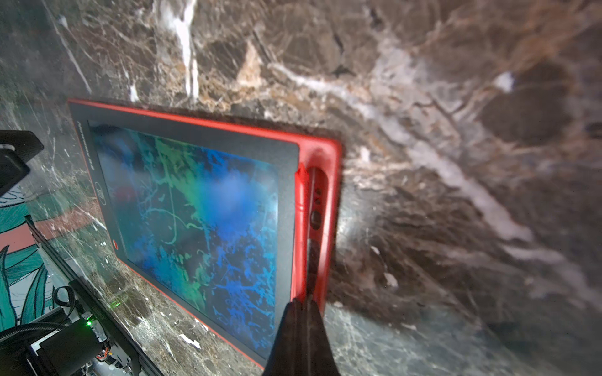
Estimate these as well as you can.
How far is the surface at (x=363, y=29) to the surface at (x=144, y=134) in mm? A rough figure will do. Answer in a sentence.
The straight-line distance between the surface at (x=363, y=29) and the surface at (x=144, y=134) is 130 millimetres.
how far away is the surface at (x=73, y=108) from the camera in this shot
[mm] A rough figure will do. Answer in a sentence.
From the viewpoint of this photo, the surface at (x=73, y=108) is 164 millimetres away.
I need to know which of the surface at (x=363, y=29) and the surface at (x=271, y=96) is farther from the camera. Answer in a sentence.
Checking the surface at (x=363, y=29) against the surface at (x=271, y=96), the farther from the camera turns out to be the surface at (x=271, y=96).
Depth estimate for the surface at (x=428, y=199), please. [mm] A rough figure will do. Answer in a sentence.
Seen from the camera, the surface at (x=428, y=199) lies at a depth of 67 millimetres.
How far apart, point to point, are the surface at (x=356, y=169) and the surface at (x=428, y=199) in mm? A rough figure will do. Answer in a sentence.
The actual distance between the surface at (x=356, y=169) and the surface at (x=428, y=199) is close to 24 millimetres.
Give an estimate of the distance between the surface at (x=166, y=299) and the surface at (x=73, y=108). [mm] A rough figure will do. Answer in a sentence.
Going straight from the surface at (x=166, y=299) to the surface at (x=73, y=108) covers 167 millimetres.
